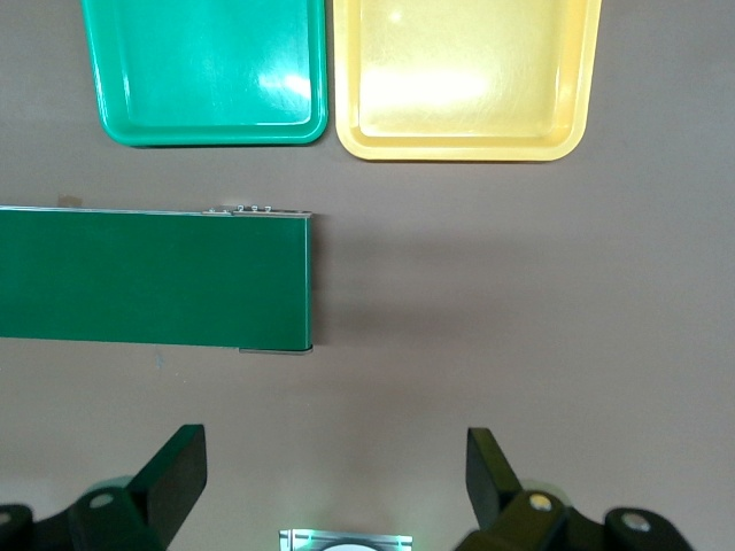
Prompt: What's the depth of the point at (153,51) in this frame? I need it in centimeters.
Response: In camera coordinates, the point at (153,51) has a depth of 48.7cm.

Prompt: Tell me the distance between the point at (153,51) and the point at (525,381). I need it in centimeters.
Response: The distance separating the point at (153,51) and the point at (525,381) is roughly 59.4cm.

Prompt: Is the camera more than 30cm away from the point at (307,40)? Reply YES or NO.
Response: YES

Prompt: When you look at this picture and think about how far things are from the camera, which would you say is nearer, the point at (538,533) or the point at (125,443)?
Response: Comparing the point at (538,533) and the point at (125,443), the smaller distance from the camera belongs to the point at (538,533).

Prompt: Could you work out the distance between the point at (538,533) and the point at (307,40)? I need it in centimeters.
Response: Going straight from the point at (538,533) to the point at (307,40) covers 50.5cm.

Prompt: Estimate the camera's range to the point at (525,381). I need it in centimeters.
Response: The point at (525,381) lies at roughly 57.8cm from the camera.

